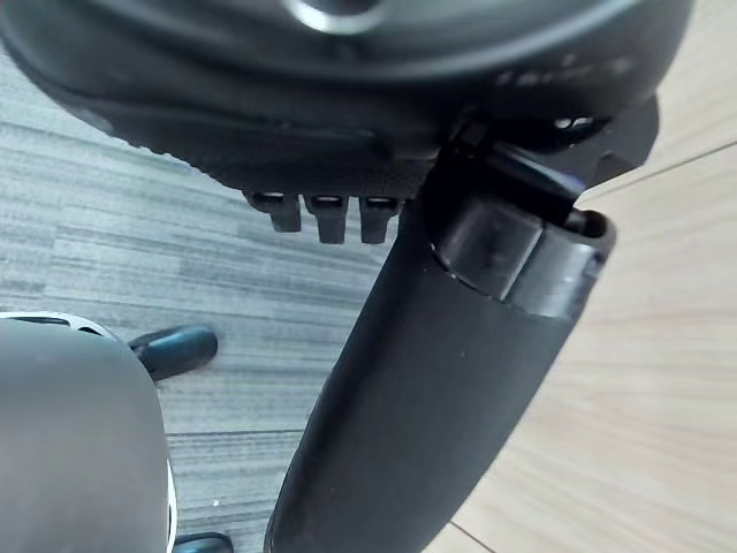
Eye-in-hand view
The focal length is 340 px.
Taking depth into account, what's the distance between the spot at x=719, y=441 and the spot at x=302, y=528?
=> around 0.423 m
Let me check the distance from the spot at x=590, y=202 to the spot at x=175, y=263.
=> around 0.617 m
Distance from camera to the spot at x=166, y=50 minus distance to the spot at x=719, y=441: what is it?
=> around -0.280 m
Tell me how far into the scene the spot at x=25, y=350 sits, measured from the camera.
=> around 0.149 m
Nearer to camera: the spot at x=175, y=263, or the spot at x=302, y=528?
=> the spot at x=302, y=528
